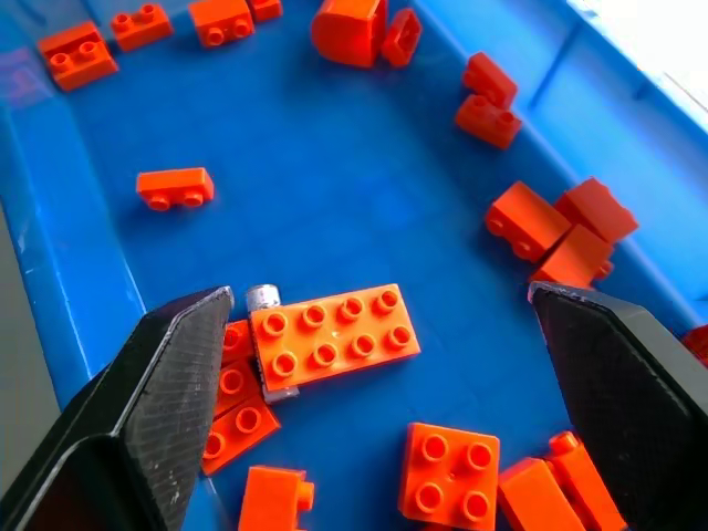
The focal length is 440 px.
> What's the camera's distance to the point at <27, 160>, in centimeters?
~15.5 centimeters
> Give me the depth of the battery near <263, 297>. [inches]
~6.9 inches
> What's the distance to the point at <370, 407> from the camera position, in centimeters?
~16.7 centimeters
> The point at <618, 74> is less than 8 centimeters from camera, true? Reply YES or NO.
NO
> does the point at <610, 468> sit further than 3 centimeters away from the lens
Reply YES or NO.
YES
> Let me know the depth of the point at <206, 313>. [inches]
~3.3 inches
